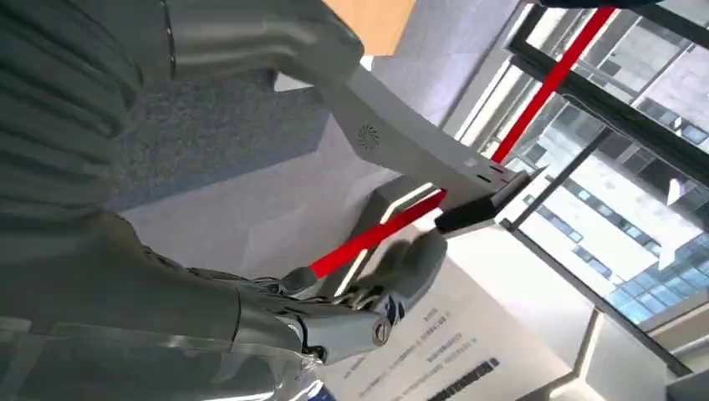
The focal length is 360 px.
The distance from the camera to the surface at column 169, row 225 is 188cm.
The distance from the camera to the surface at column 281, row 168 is 228cm.
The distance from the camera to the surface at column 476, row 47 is 319cm.
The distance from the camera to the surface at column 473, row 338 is 388cm.
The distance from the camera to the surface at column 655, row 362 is 382cm.
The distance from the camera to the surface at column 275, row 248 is 310cm.
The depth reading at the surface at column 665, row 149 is 287cm.
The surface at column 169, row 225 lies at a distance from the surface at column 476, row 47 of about 286cm.
